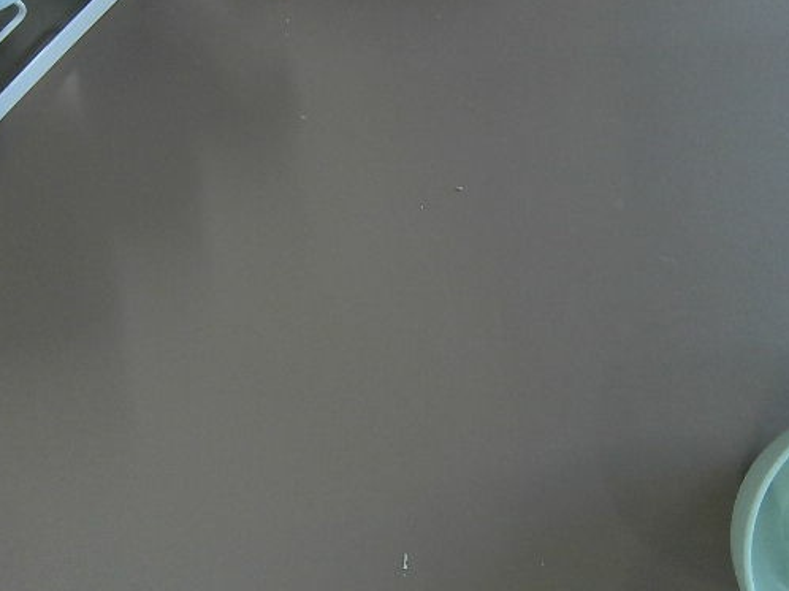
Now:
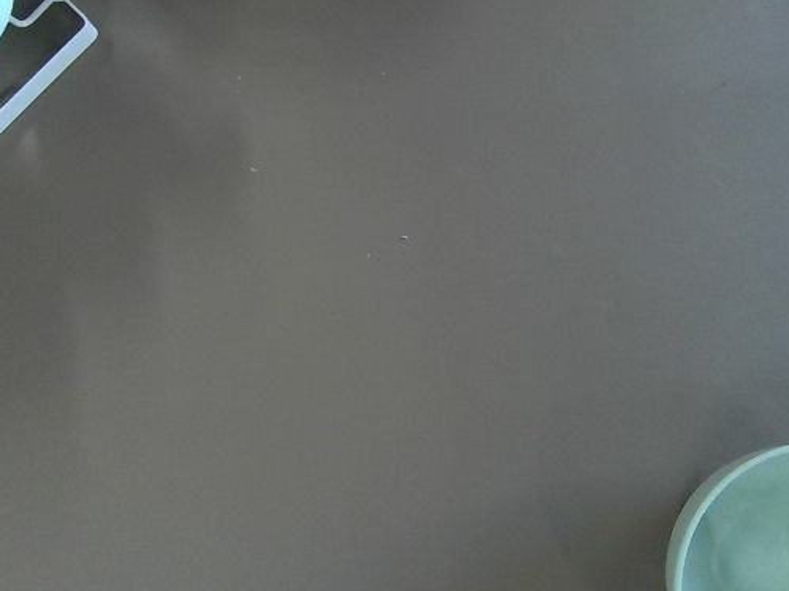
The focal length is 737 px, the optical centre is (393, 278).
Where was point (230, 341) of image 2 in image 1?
[280, 294]
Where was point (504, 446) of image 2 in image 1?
[562, 404]
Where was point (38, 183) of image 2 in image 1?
[81, 128]
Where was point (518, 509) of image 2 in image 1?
[576, 468]
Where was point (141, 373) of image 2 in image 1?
[189, 325]
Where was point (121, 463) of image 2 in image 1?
[169, 417]
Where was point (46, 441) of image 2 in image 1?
[92, 394]
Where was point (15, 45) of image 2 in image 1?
out of view
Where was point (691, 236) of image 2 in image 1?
[760, 189]
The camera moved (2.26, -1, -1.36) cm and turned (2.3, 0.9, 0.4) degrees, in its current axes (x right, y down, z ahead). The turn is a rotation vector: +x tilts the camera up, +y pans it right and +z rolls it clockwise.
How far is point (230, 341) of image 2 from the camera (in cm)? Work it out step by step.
Same point in image 1: (280, 294)
Lens distortion: small
Corrected for the turn = (280, 294) rotated by (-2.3, -0.9, -0.4) degrees = (268, 325)
Shift in x = 268 - 230 = 38 px
Pixels from centre = 268 - 393 = -125 px
Depth = (focal length · move right - pixels from centre · move ahead) / shift = (737 · 2.26 - (-125) · (-1.36)) / 38 = (1665.62 - 170) / 38 = 1495.62 / 38 = 39.4 cm
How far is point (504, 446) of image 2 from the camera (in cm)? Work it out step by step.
Same point in image 1: (562, 404)
Lens distortion: small
Corrected for the turn = (562, 404) rotated by (-2.3, -0.9, -0.4) degrees = (552, 433)
Shift in x = 552 - 504 = 48 px
Pixels from centre = 552 - 393 = 159 px
Depth = (focal length · move right - pixels from centre · move ahead) / shift = (737 · 2.26 - 159 · (-1.36)) / 48 = (1665.62 - (-216.24)) / 48 = 1881.86 / 48 = 39.2 cm
